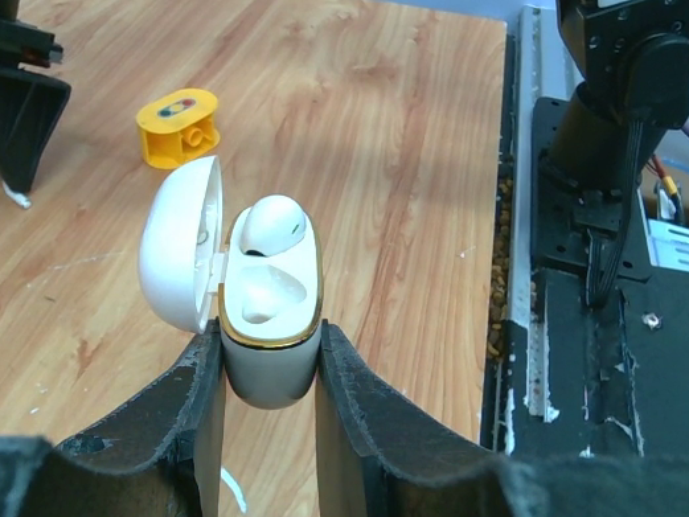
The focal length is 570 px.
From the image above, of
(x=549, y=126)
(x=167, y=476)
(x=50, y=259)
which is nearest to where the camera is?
(x=167, y=476)

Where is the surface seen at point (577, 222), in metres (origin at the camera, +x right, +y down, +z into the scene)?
(0.149, -0.023, 0.389)

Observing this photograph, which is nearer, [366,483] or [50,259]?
[366,483]

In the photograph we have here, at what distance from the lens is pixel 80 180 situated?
14.77 inches

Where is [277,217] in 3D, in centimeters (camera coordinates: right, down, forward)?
(-1.6, -1.0, 13.6)

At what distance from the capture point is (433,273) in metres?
0.358

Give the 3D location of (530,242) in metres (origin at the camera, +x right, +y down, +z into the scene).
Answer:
(0.119, -0.010, 0.386)

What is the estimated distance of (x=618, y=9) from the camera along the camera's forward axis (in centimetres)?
31.8

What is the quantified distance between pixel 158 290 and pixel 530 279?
0.304 meters

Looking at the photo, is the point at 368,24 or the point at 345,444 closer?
the point at 345,444

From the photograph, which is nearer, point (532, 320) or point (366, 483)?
point (366, 483)

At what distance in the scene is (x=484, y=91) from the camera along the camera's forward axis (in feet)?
1.700

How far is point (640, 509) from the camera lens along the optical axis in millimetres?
34

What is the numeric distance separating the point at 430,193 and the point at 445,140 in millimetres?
69

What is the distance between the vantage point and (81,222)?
34.7 cm

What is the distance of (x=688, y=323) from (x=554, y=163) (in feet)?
0.450

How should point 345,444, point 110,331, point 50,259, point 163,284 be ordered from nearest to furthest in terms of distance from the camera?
point 345,444 → point 163,284 → point 110,331 → point 50,259

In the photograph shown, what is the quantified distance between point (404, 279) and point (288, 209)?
219 mm

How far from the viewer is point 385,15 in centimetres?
60.6

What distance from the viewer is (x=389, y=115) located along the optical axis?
474 mm

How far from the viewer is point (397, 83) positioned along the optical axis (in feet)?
1.680

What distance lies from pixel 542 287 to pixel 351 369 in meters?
0.280

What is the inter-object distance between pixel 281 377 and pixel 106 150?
33.9 centimetres
